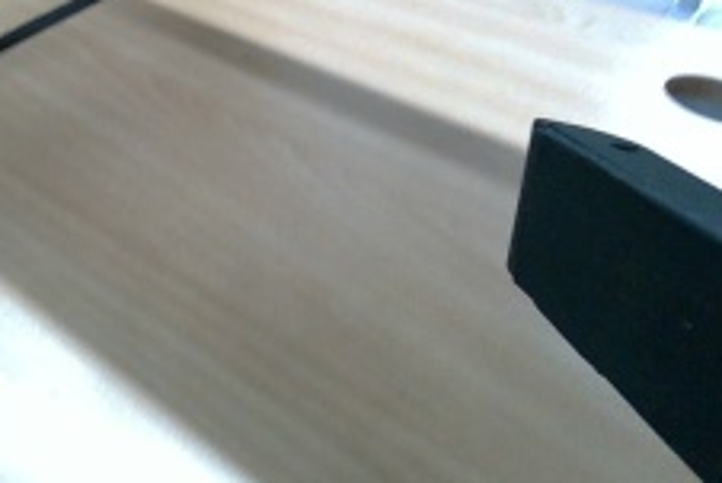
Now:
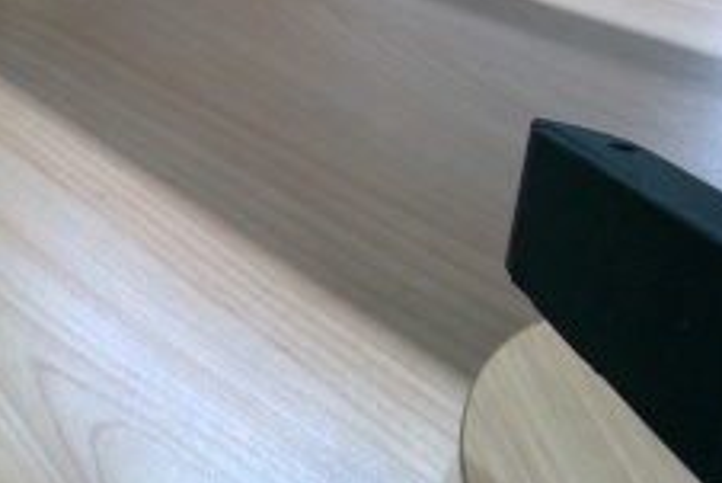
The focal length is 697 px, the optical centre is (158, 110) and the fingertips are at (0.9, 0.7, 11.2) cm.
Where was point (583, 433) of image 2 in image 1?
out of view
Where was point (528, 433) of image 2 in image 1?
out of view
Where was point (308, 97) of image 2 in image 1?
[274, 259]
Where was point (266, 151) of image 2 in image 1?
[233, 330]
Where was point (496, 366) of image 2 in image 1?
out of view
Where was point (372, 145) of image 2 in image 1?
[343, 322]
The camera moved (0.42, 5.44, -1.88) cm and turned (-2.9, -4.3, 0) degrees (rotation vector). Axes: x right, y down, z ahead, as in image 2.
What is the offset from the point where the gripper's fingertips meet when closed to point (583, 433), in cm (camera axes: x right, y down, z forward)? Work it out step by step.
In image 1: out of view, so can't triangulate
Depth ~ 11.3 cm
Right of the camera = (x - centre x) * depth / focal length = (583 - 158) * 11.3 / 697 = 6.9 cm
Down from the camera = (y - centre y) * depth / focal length = (433 - 110) * 11.3 / 697 = 5.2 cm
Offset = (right, down, depth) - fingertips = (6.9, 5.2, 11.3) - (0.9, 0.7, 11.2) = (6.0, 4.5, 0.1) cm
Between the fingers? no
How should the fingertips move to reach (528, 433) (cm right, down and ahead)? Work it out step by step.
In image 1: out of view, so can't triangulate
Depth ~ 11.4 cm
Right of the camera = (x - centre x) * depth / focal length = (528 - 158) * 11.4 / 697 = 6.1 cm
Down from the camera = (y - centre y) * depth / focal length = (433 - 110) * 11.4 / 697 = 5.3 cm
Offset = (right, down, depth) - fingertips = (6.1, 5.3, 11.4) - (0.9, 0.7, 11.2) = (5.2, 4.6, 0.2) cm
Between the fingers? no
